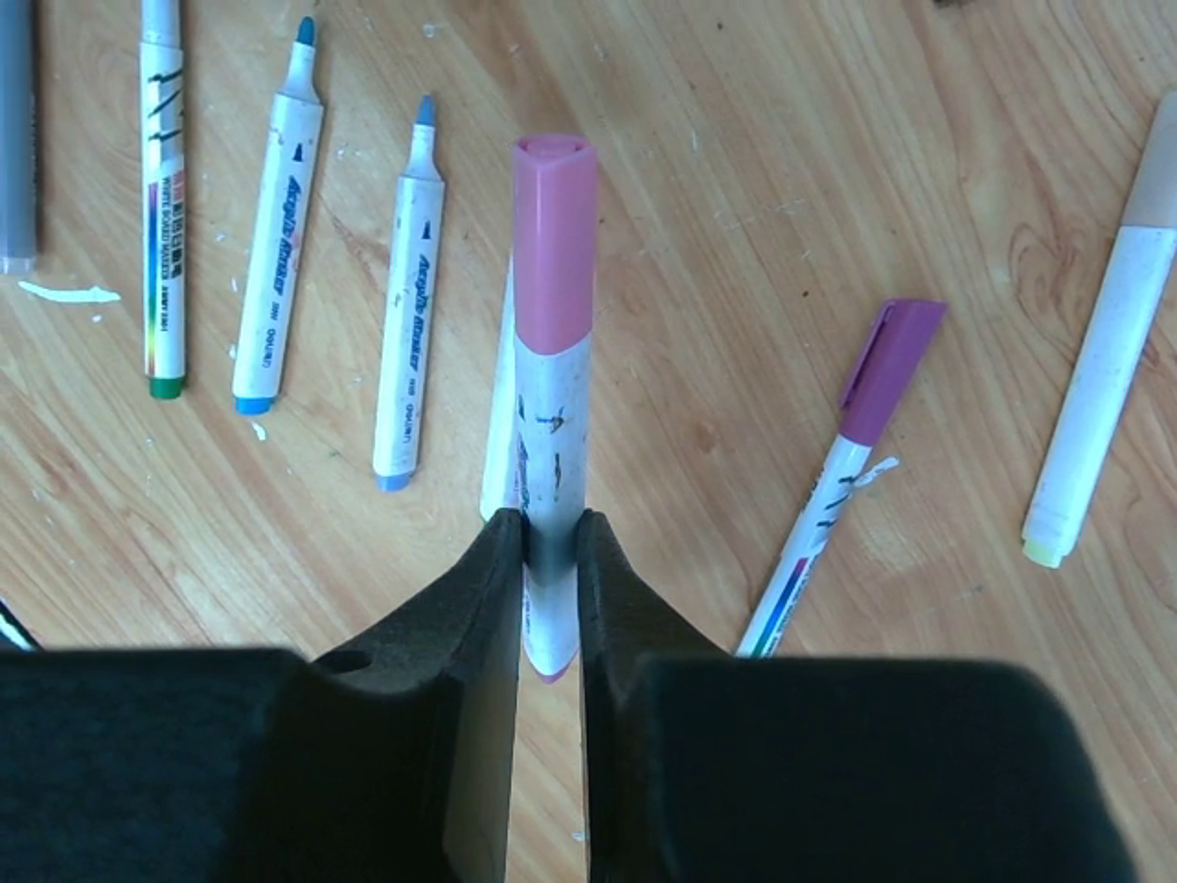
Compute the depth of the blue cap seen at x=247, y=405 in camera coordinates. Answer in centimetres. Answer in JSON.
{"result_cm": 21.5}

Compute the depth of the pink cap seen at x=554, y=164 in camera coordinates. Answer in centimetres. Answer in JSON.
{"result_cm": 9.4}

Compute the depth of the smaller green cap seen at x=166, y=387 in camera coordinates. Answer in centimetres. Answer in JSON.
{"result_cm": 21.9}

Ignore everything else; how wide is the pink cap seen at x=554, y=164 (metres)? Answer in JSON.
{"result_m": 0.012}

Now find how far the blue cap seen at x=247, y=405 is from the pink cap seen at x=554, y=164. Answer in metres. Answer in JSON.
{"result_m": 0.158}

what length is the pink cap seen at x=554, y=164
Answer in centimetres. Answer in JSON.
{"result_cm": 3.1}

